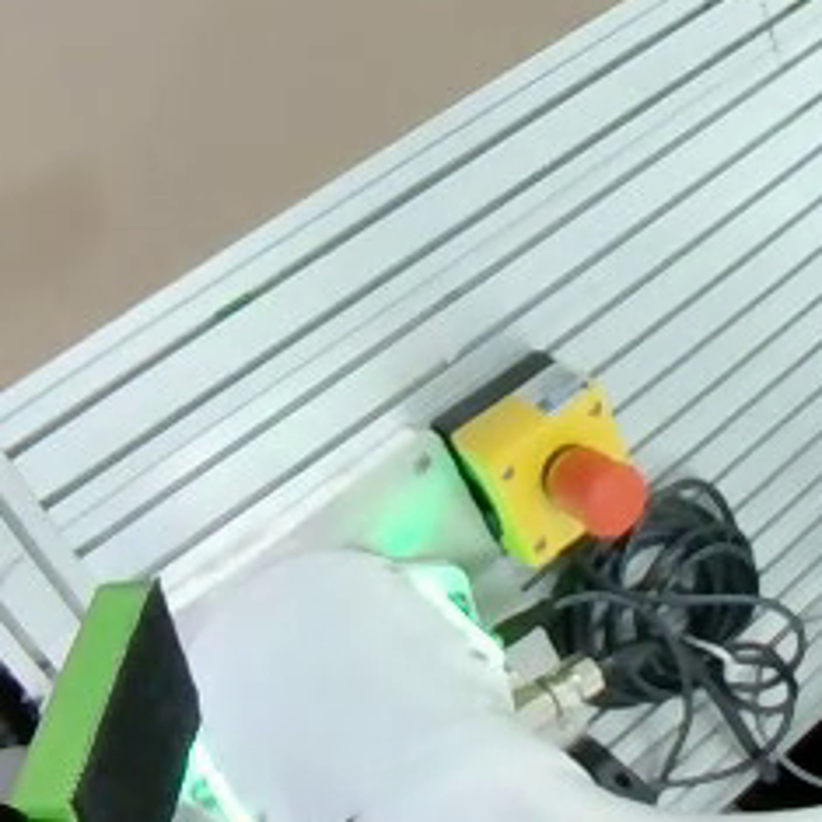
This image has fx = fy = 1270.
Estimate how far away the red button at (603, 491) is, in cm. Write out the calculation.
Real span ≈ 5.1 cm
Edge pixels: (556, 454), (638, 519)
Apparent span = √((638 - 556)² + (519 - 454)²) = 105 px
Depth = focal length · real span / apparent span = 1270 · 5.1 / 105 = 61.7 cm
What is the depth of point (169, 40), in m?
0.396
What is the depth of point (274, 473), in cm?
60.9
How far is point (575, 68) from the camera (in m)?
0.657
